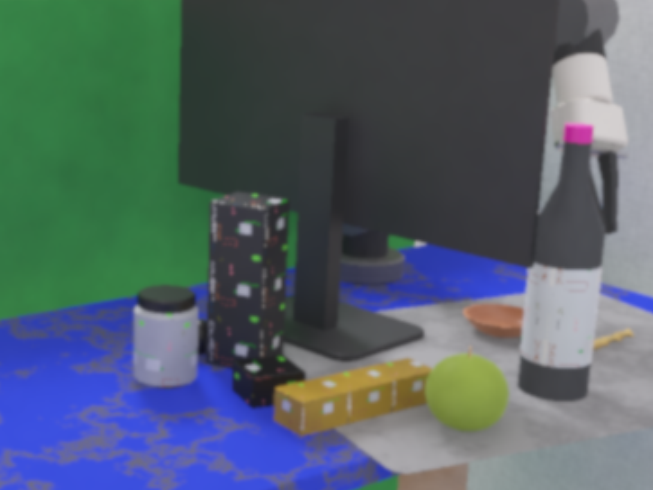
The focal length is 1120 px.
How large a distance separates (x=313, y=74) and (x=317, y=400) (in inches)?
18.30

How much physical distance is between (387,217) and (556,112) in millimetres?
316

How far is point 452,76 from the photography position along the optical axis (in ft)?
4.21

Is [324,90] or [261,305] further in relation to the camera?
[324,90]

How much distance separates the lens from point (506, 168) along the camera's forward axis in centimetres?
125.6

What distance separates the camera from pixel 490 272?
179.7 cm

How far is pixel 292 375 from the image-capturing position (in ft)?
3.98

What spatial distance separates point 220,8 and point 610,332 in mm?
674

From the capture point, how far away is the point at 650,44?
70.62 inches

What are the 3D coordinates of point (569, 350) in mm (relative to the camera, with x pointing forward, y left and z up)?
(1265, -262, -114)

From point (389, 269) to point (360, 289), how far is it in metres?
0.06

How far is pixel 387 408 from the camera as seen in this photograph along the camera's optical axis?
3.965 ft

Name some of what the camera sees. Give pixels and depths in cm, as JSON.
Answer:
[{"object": "bowl", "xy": [499, 316], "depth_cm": 154.2}, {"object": "jar", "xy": [166, 337], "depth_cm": 121.8}, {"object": "monitor", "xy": [371, 94], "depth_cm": 136.4}, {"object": "bottle", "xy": [563, 281], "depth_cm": 124.7}]

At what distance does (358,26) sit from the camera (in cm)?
136.1

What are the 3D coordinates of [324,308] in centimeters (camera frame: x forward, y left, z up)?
(143.2, 0.3, -8.1)

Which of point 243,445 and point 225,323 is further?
point 225,323

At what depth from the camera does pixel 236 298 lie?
1.29 metres
